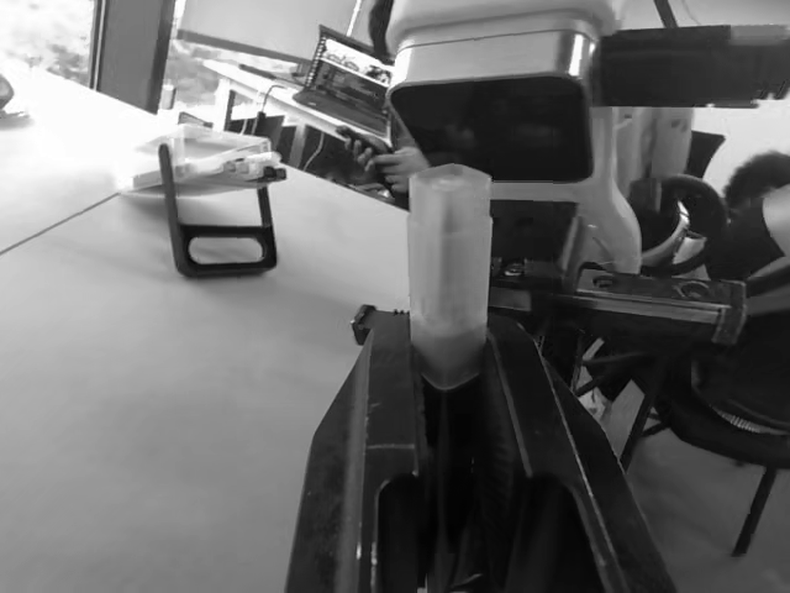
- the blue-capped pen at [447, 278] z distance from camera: 7 cm.
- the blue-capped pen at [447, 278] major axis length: 3 cm.
